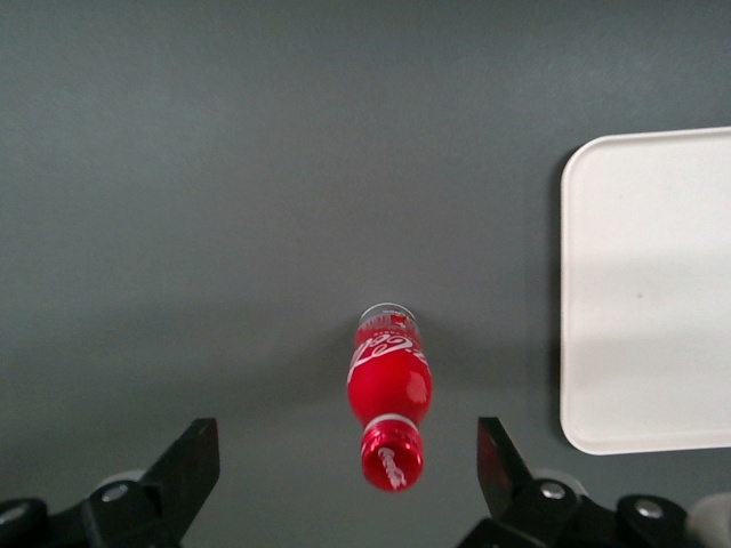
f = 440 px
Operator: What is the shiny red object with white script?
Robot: A Coca-Cola bottle
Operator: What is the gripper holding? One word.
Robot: Nothing
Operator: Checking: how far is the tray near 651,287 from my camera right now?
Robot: 36.7 cm.
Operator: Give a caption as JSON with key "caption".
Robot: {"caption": "A red Coca-Cola bottle between open black gripper fingers, with a white tray to the right on a grey surface"}
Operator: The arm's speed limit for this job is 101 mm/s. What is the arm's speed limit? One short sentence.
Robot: The arm's speed limit is 101 mm/s.
